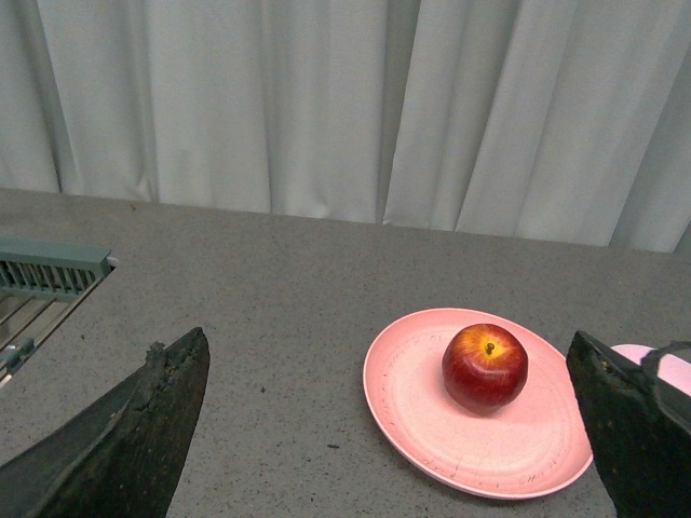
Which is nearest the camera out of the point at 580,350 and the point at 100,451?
the point at 100,451
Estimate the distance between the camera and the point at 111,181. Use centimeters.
about 77.3 cm
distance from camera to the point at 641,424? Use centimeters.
about 7.6 cm
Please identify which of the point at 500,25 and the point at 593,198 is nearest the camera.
the point at 500,25
